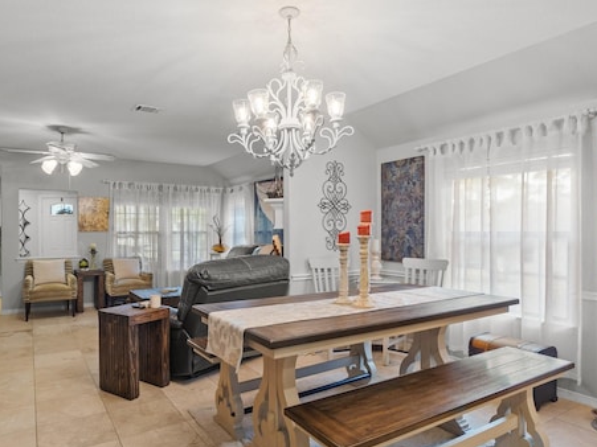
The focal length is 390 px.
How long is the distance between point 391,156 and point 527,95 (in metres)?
1.57

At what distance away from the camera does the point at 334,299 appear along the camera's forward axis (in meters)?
2.59

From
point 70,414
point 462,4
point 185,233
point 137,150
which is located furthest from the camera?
point 185,233

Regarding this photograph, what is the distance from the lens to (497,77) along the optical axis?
10.5ft

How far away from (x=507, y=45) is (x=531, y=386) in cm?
212

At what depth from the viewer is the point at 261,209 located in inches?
253

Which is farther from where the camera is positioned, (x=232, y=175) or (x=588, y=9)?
(x=232, y=175)

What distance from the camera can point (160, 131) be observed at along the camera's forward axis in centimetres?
473

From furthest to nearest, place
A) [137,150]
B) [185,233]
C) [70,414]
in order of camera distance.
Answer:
1. [185,233]
2. [137,150]
3. [70,414]

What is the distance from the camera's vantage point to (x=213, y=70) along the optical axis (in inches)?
116

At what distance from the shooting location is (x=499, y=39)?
8.56 ft

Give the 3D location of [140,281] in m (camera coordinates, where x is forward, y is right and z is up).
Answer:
(6.00, -2.49, -0.91)

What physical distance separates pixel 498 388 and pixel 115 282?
537 centimetres

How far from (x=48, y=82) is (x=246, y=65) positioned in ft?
5.54

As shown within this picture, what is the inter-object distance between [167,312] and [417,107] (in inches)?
117

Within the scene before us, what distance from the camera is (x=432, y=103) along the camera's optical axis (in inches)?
148

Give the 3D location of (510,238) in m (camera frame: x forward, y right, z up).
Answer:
(3.47, 1.79, -0.13)

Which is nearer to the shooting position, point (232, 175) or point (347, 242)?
point (347, 242)

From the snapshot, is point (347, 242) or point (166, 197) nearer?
point (347, 242)

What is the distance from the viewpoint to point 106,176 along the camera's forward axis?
6294mm

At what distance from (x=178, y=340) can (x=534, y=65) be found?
11.3 ft

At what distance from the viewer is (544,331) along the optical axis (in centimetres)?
320

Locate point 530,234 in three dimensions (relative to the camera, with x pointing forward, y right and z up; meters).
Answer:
(3.32, 1.87, -0.09)
